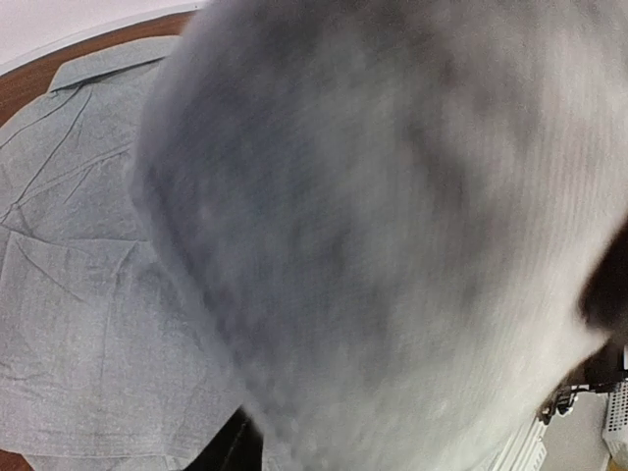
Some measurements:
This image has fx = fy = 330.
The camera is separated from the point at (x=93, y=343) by 19.2 cm.
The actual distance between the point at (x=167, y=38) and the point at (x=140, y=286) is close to 27.4 cm.
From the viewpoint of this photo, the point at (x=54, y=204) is 20.2 cm away.
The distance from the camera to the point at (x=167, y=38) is 29.1 cm.
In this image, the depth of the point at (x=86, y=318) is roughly 19.4 cm.
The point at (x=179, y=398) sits 20.9 cm from the camera.
